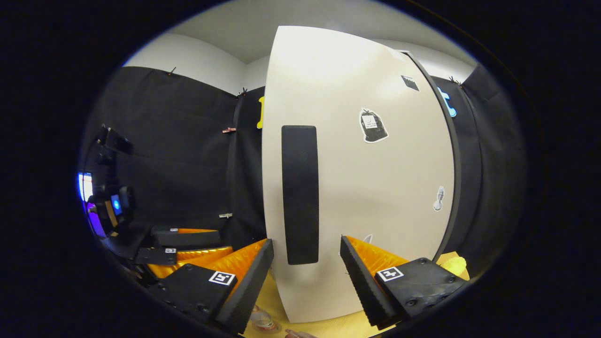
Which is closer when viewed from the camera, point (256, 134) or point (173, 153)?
point (173, 153)

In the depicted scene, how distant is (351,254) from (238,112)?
1280 mm

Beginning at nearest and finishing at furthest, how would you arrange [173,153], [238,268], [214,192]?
1. [238,268]
2. [173,153]
3. [214,192]

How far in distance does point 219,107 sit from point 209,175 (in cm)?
61.7

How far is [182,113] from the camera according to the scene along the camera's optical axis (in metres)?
0.68

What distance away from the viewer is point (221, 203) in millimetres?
932

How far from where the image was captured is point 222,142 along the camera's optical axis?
98.9cm

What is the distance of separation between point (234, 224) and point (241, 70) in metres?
1.75

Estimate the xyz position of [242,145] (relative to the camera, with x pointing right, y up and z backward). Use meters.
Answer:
(-0.422, 0.221, -1.004)

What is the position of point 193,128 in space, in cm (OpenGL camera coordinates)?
(-71.7, 32.9, -77.2)

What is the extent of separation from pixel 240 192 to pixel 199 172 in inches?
12.78

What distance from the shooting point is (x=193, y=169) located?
77.7 cm

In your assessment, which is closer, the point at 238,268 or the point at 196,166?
the point at 238,268

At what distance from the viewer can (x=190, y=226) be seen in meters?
0.69

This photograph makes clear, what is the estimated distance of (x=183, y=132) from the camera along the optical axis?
0.71 meters

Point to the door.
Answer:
(375, 179)

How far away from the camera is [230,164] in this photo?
3.333 ft

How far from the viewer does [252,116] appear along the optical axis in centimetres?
100.1
